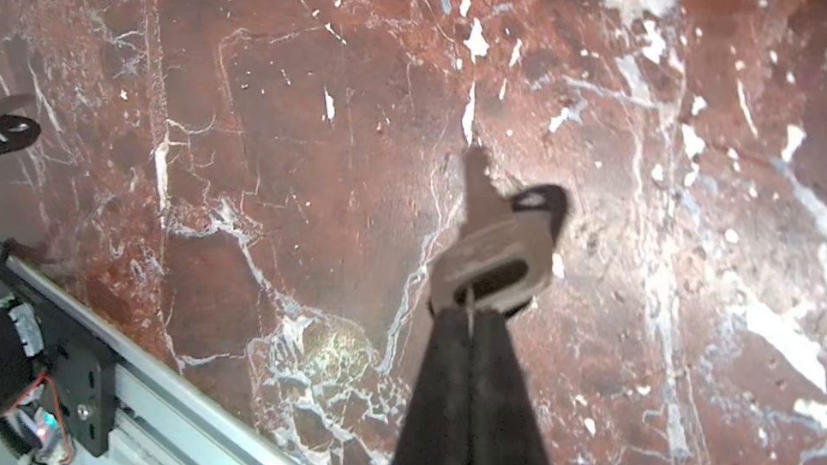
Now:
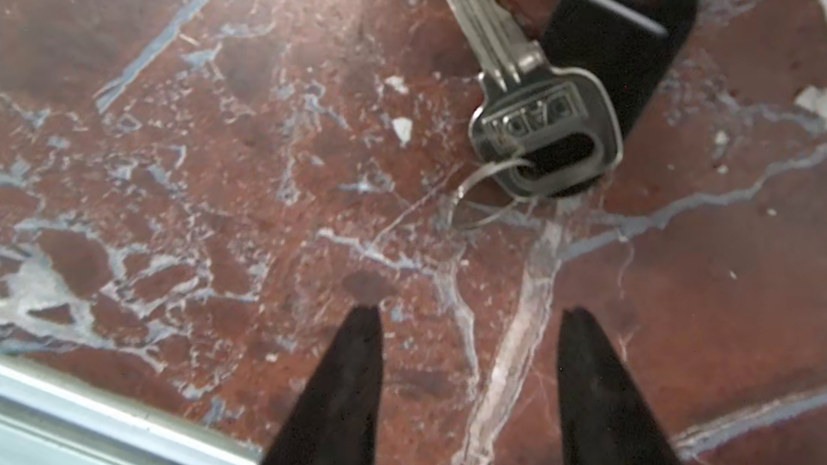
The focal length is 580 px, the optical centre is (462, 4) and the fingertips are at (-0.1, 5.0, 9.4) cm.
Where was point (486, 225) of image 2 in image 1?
out of view
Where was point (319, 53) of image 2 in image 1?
[544, 381]
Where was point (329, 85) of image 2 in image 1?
[551, 400]
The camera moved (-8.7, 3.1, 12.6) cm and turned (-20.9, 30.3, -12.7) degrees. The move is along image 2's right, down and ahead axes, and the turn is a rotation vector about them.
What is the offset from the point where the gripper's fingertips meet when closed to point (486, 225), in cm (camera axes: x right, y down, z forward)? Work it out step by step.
Same point in image 1: out of view, so can't triangulate
Estimated depth ≈ 11.5 cm
Right of the camera ≈ 0.5 cm
Down from the camera ≈ 4.1 cm
From the fingertips = (right, down, depth) - fingertips = (0.5, 4.1, 11.5) - (-0.1, 5.0, 9.4) = (0.6, -0.9, 2.1) cm
Between the fingers? no
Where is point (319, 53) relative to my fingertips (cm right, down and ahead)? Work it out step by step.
Same point in image 1: (544, 381)
Lens distortion: small
Without the rotation = (544, 381) rotated by (20.9, -30.3, 12.7) degrees = (175, 122)
Parallax in x = 175 - 319 = -144 px
Pixels from centre = 175 - 462 = -287 px
Depth = (focal length * move right - pixels from centre * move ahead) / parallax = (580 * (-8.7) - (-287) * 12.6) / (-144) = (-5046 - (-3616.2)) / (-144) = -1429.8 / (-144) = 9.9 cm
Right of the camera = (x - centre x) * depth / focal length = (319 - 462) * 9.9 / 580 = -2.4 cm
Down from the camera = (y - centre y) * depth / focal length = (53 - 4) * 9.9 / 580 = 0.8 cm
From the fingertips = (right, down, depth) - fingertips = (-2.4, 0.8, 9.9) - (-0.1, 5.0, 9.4) = (-2.3, -4.2, 0.5) cm
Between the fingers? no
